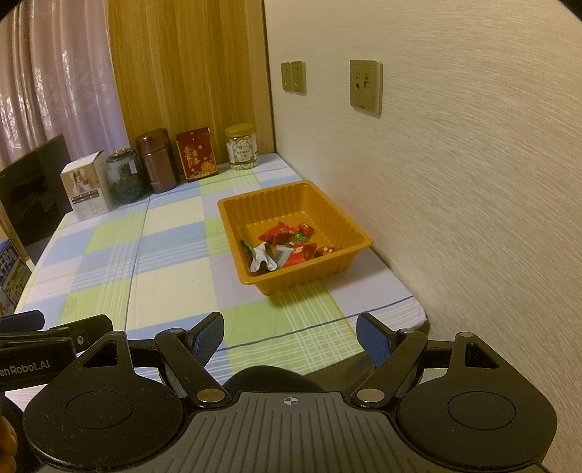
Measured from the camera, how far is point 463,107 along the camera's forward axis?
0.217 metres

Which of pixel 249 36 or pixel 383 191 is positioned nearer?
pixel 383 191

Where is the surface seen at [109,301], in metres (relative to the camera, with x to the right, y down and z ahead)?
(-0.349, 0.096, 0.440)

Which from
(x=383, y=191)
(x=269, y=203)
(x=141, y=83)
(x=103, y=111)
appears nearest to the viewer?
(x=383, y=191)

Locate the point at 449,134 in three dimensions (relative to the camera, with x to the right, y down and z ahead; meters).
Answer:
(0.184, -0.135, 0.253)

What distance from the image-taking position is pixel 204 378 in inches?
2.48

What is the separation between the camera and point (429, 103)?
0.263 meters

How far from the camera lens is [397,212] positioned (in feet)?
1.314

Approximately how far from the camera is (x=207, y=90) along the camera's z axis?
0.742m

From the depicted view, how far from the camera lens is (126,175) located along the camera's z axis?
71.8cm

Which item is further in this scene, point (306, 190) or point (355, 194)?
point (306, 190)

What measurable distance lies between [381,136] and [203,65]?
66.2 centimetres

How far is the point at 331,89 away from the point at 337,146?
12.0 centimetres

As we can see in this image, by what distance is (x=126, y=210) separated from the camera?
730 millimetres

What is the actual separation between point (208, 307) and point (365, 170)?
1.155 feet

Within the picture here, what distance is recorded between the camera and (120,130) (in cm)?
133.2

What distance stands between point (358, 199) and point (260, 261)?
222mm

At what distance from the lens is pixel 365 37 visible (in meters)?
0.310

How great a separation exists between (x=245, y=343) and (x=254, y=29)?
0.900 meters

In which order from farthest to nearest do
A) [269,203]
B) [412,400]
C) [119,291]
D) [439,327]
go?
[269,203] → [119,291] → [439,327] → [412,400]

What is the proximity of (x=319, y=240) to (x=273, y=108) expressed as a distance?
57.9 cm

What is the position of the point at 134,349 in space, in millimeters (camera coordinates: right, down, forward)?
(-53, 34, 79)
